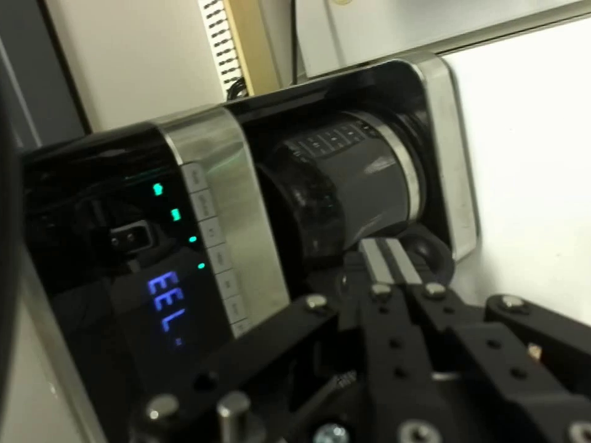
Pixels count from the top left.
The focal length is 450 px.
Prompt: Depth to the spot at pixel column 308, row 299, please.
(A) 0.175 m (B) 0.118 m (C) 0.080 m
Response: (B)

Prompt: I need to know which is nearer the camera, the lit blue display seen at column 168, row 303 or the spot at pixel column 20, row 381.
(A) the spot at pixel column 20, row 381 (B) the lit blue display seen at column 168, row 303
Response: (B)

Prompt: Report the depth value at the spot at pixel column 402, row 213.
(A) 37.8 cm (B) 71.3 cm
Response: (A)

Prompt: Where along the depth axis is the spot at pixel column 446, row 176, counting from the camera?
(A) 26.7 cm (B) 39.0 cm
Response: (B)

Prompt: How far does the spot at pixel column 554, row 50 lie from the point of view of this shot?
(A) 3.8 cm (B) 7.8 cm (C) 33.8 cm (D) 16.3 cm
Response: (C)

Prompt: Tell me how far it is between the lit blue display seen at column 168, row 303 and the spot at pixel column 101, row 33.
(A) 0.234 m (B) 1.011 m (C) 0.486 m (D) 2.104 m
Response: (C)

